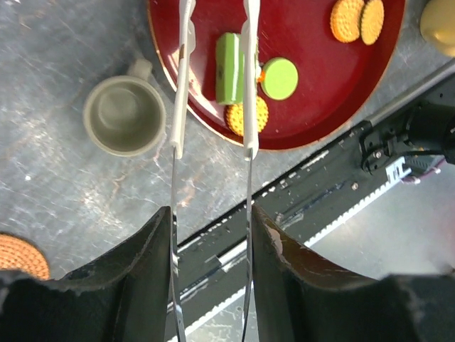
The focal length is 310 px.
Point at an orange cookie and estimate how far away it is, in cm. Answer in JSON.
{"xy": [345, 17], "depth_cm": 34.3}
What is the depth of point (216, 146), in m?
0.354
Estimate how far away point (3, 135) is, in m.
0.272
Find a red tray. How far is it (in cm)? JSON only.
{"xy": [341, 68], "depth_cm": 37.8}
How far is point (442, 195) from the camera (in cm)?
55.0
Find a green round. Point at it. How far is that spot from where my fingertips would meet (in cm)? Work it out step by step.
Where the fingertips would meet: pixel (211, 210), depth ≈ 14.9 cm
Green round: pixel (280, 82), depth ≈ 34.3 cm
Ahead = object depth − fingertip depth = 34.3 − 14.9 = 19.4 cm
Right of the fingertips ≈ 7.5 cm
Down from the fingertips ≈ -11.9 cm
Distance = √(ahead² + right² + down²) = √(19.4² + 7.5² + (-11.9)²) = 24.0 cm
